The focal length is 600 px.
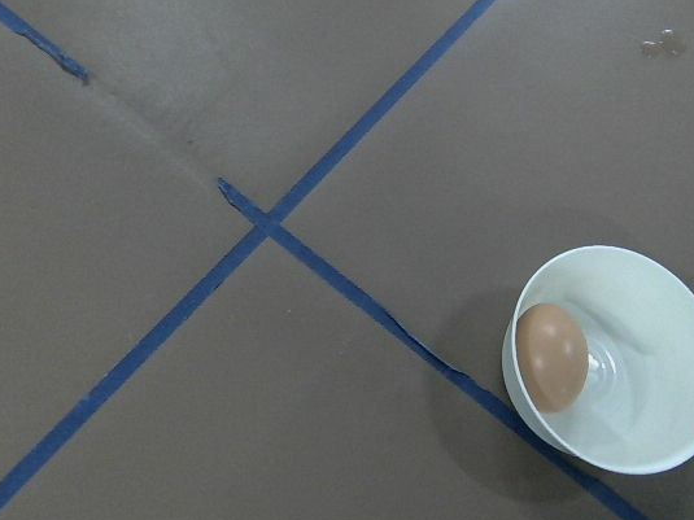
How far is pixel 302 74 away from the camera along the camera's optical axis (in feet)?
1.324

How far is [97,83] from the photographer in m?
0.380

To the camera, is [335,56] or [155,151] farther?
[335,56]

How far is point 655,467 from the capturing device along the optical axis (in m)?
0.286

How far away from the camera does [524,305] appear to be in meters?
0.330

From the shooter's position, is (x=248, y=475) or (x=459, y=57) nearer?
(x=248, y=475)

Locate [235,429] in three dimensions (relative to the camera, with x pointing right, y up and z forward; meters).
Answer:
(-0.058, -0.088, 0.314)

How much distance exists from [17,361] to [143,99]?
0.170 metres

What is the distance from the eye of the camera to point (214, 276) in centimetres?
34.2

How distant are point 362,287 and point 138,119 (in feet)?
0.559

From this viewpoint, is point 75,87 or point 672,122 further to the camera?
point 672,122

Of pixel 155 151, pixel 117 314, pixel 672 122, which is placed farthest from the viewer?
pixel 672 122

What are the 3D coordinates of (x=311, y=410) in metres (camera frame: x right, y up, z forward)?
(-0.019, -0.081, 0.323)

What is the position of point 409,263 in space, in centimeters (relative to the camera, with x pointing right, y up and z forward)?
(3.8, -0.2, 36.3)

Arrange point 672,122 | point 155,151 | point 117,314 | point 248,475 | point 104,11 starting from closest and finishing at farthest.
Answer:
point 248,475, point 117,314, point 155,151, point 104,11, point 672,122

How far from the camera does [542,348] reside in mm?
313

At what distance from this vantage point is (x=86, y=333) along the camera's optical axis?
32.3cm

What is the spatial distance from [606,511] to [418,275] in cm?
16.7

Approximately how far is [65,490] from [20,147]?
19.5cm

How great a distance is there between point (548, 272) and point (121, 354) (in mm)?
234

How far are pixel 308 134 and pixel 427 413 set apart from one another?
0.187 meters

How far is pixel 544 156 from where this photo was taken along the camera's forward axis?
40.5 cm

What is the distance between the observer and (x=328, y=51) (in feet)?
1.355
